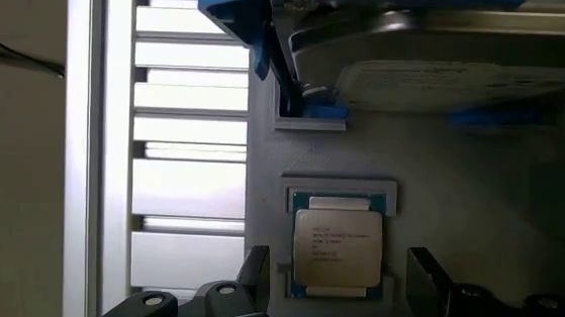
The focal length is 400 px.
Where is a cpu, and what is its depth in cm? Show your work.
Location: (336, 246)
Endpoints: (336, 296), (339, 196)
Size in the image = sqrt((339 - 336)^2 + (296 - 196)^2) = 100 px
True size: about 4.8 cm
Distance = focal length * true size / size in the image = 400 * 4.8 / 100 = 19.2 cm
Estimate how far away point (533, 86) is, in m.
0.10
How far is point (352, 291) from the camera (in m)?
0.19
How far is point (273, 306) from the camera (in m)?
0.20
